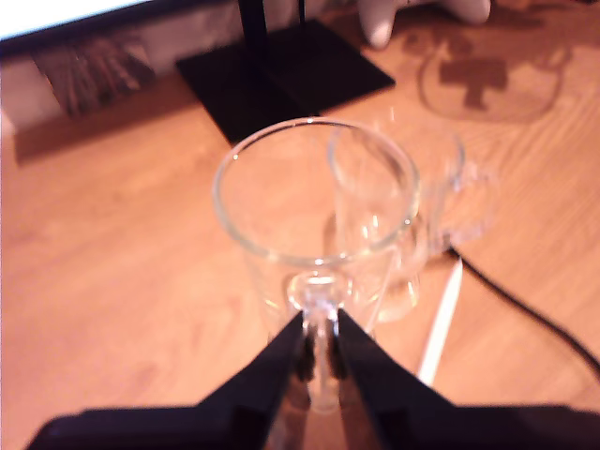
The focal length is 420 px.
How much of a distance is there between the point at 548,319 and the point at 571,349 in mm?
20

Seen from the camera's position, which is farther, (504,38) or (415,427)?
(504,38)

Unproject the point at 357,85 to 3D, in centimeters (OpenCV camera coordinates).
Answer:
(4.8, -15.1, 43.4)

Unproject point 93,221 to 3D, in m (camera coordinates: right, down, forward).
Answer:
(-0.172, -0.010, 0.337)

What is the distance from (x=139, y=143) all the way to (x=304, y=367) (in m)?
0.354

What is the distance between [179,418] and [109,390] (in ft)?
0.732

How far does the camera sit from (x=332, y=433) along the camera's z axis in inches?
8.80

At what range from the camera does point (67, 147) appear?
40.5 cm

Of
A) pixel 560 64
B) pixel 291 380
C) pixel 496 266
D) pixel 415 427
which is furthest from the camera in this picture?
pixel 560 64

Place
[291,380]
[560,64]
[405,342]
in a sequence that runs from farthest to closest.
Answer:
[560,64]
[405,342]
[291,380]

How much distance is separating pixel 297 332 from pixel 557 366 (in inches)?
7.75

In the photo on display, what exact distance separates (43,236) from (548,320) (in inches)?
14.21

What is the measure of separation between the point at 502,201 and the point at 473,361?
0.137 metres

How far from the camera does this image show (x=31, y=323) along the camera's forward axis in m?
0.278

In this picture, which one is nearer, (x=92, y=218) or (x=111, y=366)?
(x=111, y=366)

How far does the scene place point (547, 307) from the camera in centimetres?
26.4

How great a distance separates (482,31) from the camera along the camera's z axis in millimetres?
500

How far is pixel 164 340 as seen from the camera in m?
0.265

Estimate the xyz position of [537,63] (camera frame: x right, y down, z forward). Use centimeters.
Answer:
(23.9, -18.0, 44.9)

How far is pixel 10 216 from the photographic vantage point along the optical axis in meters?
0.347

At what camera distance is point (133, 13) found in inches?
12.27

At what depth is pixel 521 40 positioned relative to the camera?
48.1 cm

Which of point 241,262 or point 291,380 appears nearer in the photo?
point 291,380
